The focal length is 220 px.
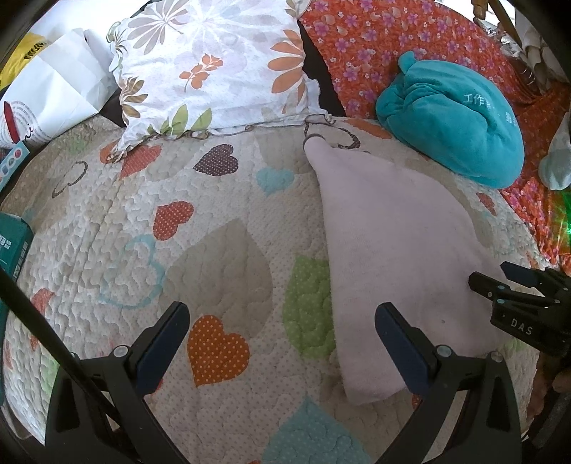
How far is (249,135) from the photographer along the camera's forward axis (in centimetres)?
34.4

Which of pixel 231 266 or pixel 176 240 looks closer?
pixel 231 266

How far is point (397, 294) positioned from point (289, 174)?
0.208 m

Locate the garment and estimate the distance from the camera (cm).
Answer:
[393, 250], 15.6 cm

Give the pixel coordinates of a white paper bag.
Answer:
(54, 89)

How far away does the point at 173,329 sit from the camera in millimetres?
88

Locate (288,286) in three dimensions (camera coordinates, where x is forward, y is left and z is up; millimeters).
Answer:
(195, -5, -41)

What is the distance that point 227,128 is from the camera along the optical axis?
0.354m

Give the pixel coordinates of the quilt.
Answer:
(178, 250)

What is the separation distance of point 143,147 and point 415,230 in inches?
17.83

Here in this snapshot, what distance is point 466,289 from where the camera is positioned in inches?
5.84

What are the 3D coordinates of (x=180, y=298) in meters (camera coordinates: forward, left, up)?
(0.186, 0.096, -0.055)

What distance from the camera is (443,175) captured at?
0.308m

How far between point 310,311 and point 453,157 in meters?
0.370

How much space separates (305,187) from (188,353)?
22.5cm

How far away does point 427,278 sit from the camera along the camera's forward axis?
0.488ft

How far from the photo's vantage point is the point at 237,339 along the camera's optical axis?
0.540ft

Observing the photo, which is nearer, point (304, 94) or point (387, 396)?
point (387, 396)

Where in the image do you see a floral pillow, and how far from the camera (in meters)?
(214, 64), 0.280 meters

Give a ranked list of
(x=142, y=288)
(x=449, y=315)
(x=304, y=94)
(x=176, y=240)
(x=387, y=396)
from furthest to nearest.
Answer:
(x=304, y=94) → (x=176, y=240) → (x=142, y=288) → (x=449, y=315) → (x=387, y=396)

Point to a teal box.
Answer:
[14,243]

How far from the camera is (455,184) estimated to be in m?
0.300
